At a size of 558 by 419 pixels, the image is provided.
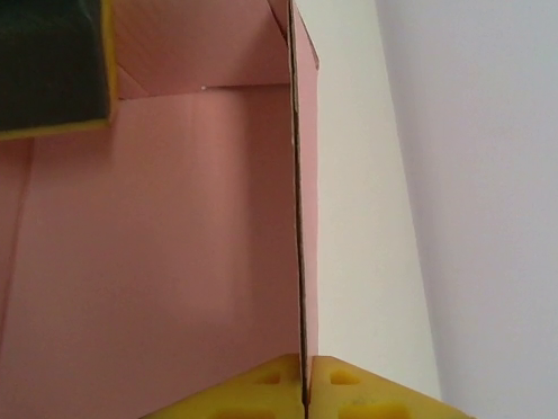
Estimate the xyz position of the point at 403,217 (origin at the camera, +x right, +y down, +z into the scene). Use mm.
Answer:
(133, 9, 463)

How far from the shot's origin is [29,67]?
0.096m

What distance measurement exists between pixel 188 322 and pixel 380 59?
39.6 centimetres

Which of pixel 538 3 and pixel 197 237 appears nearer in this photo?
pixel 197 237

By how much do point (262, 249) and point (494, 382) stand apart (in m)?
0.518

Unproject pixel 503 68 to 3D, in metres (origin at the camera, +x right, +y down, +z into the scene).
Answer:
(0.240, -0.151, 0.454)

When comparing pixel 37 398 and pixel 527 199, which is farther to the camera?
pixel 527 199

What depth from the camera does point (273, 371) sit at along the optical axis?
0.271 feet

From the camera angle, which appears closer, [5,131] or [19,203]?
[5,131]

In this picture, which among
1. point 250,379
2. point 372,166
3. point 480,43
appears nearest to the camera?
point 250,379

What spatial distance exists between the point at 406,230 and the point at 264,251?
0.355 metres

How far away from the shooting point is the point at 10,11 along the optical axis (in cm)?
8.3

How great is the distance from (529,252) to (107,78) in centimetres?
49.8

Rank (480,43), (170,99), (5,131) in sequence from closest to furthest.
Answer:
1. (5,131)
2. (170,99)
3. (480,43)

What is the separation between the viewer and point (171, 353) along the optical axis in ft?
0.451

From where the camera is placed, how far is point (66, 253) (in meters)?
0.147

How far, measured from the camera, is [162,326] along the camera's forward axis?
5.52 inches

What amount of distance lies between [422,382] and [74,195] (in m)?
0.429

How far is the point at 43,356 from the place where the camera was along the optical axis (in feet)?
0.462

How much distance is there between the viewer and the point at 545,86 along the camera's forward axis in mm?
435

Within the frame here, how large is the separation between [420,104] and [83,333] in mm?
466

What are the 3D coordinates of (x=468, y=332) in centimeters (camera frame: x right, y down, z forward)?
(23.8, 15.5, 53.9)

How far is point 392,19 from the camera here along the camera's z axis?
49.9 centimetres
